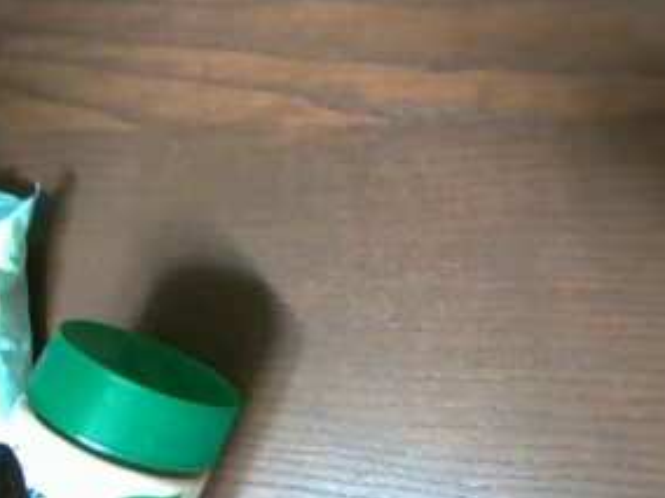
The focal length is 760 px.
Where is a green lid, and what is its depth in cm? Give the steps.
Location: (139, 403)
Edges: (41, 359), (226, 438)
Apparent size = √((226 - 41)² + (438 - 359)²) = 201 px
Actual size ≈ 6.3 cm
Depth = focal length · actual size / apparent size = 760 · 6.3 / 201 = 23.8 cm
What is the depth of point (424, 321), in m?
0.274
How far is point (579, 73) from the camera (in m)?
0.277
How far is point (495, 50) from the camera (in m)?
0.285
